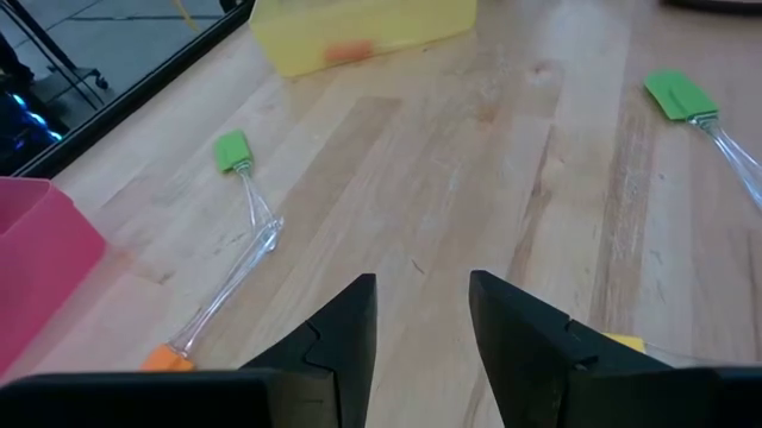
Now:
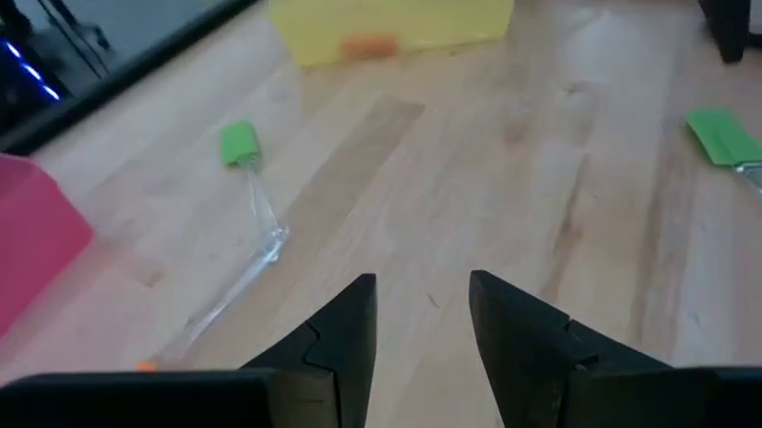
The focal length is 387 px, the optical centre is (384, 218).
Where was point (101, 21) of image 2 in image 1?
[98, 65]
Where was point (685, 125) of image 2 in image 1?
[642, 87]
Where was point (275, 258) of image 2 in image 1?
[272, 247]
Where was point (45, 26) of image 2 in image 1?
[46, 73]
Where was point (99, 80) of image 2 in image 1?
[101, 109]
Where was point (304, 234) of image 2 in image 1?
[297, 223]
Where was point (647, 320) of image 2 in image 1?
[613, 262]
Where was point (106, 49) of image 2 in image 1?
[105, 90]
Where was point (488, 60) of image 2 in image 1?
[459, 51]
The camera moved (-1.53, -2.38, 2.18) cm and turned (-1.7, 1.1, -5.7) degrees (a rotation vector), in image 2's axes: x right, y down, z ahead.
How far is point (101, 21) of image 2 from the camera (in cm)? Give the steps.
Match in image 1: (98, 65)
Lens distortion: small
With the camera's turn undone = (98, 65) rotated by (1.7, -1.1, 5.7) degrees = (100, 20)
Disparity in x = 100 − 101 = -1 px, too small to triangulate
Depth by eye ≈ 302.7 cm
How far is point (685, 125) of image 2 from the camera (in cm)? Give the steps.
Match in image 1: (642, 87)
Lens distortion: small
With the camera's turn undone = (642, 87) rotated by (1.7, -1.1, 5.7) degrees = (646, 102)
Disparity in x = 646 − 685 = -39 px
Pixels from centre = 646 − 384 = 262 px
Depth = (focal length × move right − pixels from centre × move ahead) / disparity = (387 × (-1.53) − 262 × 2.18) / (-39) = (-592.11 − 571.16) / (-39) = -1163.27 / (-39) = 29.8 cm
